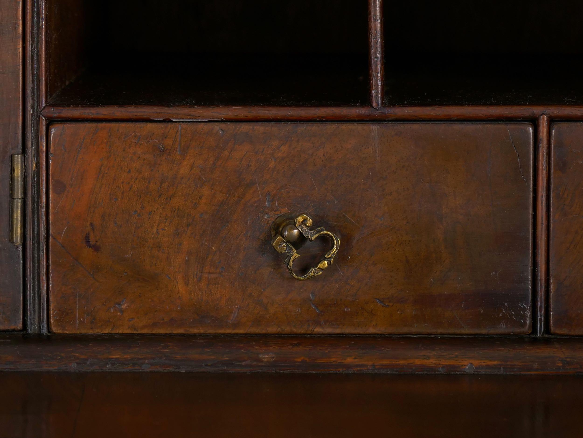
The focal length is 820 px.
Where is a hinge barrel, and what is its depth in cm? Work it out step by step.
Position in the image: (17, 199)
Edges: (15, 243), (18, 153)
Apparent size = √((18 − 15)² + (243 − 153)²) = 90 px
Real size ≈ 3.8 cm
Depth = focal length × real size / apparent size = 820 × 3.8 / 90 = 34.6 cm
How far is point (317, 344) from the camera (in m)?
0.35
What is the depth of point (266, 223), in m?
0.35
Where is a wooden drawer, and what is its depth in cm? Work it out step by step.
Position in the image: (248, 175)
Edges: (52, 228), (531, 228)
Apparent size = 531 − 52 = 479 px
Real size ≈ 20.5 cm
Depth = focal length × real size / apparent size = 820 × 20.5 / 479 = 35.1 cm
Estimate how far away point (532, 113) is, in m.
0.35
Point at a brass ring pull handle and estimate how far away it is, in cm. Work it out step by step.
Position in the image: (296, 237)
Edges: (275, 220), (329, 265)
Apparent size = √((329 − 275)² + (265 − 220)²) = 70 px
Real size ≈ 3.0 cm
Depth = focal length × real size / apparent size = 820 × 3.0 / 70 = 35.1 cm
